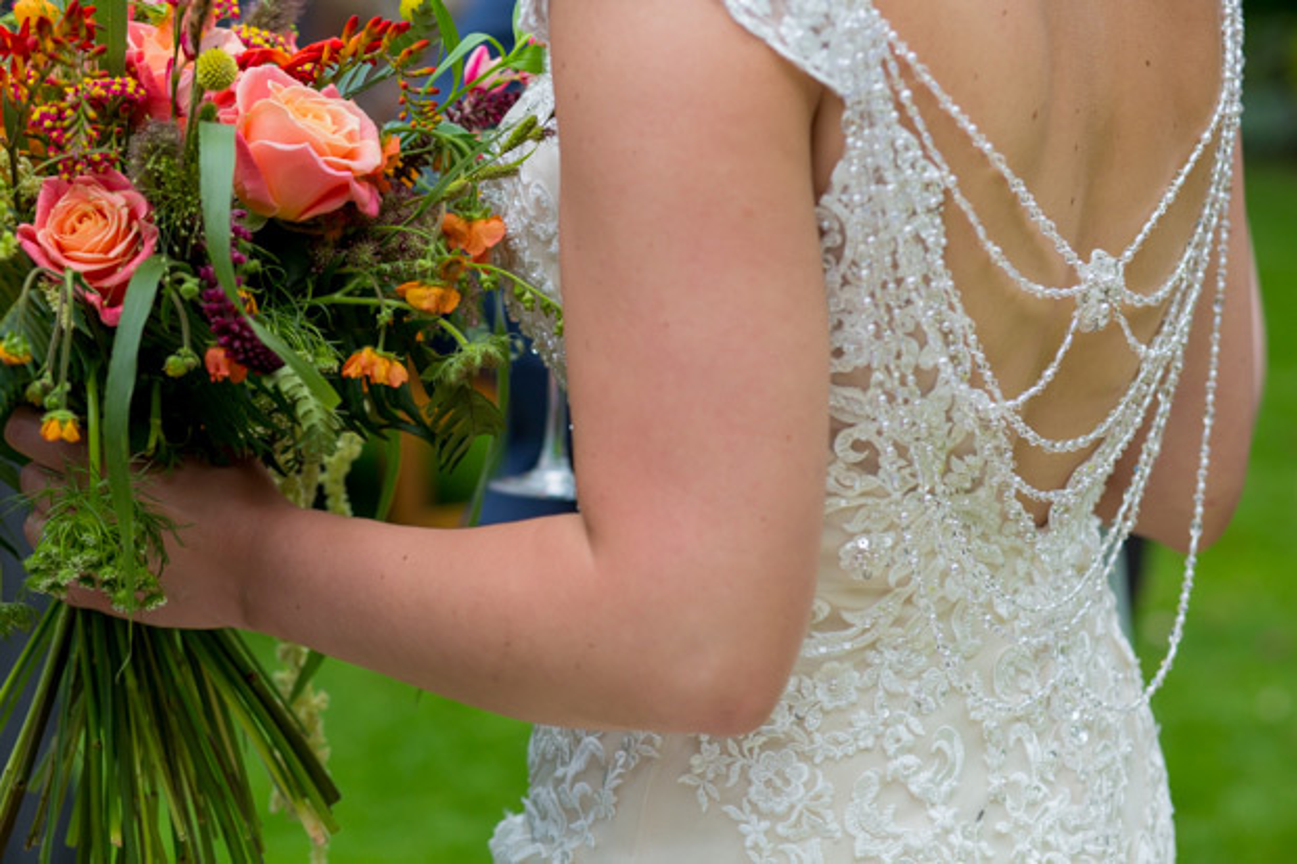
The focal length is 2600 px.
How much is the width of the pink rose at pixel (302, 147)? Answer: ~5.7 cm
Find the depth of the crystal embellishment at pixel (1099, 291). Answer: ~109.1 cm
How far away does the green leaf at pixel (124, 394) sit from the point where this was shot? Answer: ~96.3 cm
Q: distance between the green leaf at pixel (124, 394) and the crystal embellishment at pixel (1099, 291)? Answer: ~40.7 cm
